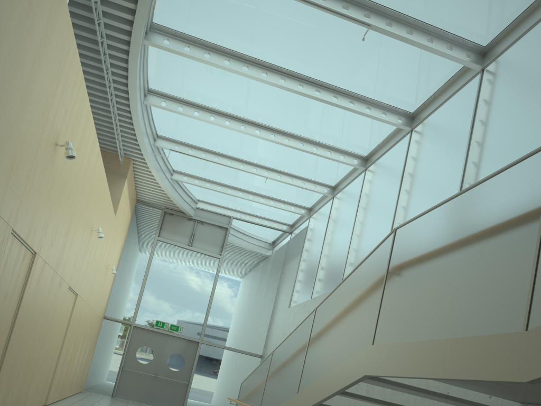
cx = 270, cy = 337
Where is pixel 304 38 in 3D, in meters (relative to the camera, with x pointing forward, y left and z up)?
(6.28, -0.48, 4.19)

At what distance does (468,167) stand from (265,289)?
8.61 m

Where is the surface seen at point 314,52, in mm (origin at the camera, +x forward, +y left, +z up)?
(6519, -633, 4142)

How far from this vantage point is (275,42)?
646cm

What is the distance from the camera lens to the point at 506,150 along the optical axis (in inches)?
201

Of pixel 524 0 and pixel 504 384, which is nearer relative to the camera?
pixel 504 384

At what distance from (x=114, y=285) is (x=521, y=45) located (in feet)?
35.0

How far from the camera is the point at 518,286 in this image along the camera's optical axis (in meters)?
2.26

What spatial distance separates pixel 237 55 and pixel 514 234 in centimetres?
612

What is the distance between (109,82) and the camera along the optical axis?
7322mm

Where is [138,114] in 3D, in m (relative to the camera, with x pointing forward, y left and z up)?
(8.08, 2.37, 4.00)

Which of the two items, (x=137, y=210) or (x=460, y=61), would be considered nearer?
(x=460, y=61)

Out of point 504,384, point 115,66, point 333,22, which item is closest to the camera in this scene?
point 504,384

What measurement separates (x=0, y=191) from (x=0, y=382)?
7.50ft

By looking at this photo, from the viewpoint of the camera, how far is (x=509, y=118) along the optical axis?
521cm

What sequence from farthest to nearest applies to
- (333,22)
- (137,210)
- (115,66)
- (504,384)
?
(137,210) → (115,66) → (333,22) → (504,384)

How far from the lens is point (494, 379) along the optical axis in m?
2.23

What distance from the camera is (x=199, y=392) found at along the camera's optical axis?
1319 cm

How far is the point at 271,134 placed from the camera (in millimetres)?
8803

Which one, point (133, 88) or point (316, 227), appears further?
point (316, 227)

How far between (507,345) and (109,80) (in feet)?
25.0

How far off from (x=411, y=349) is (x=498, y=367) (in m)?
0.81

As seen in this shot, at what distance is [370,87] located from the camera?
23.2 ft
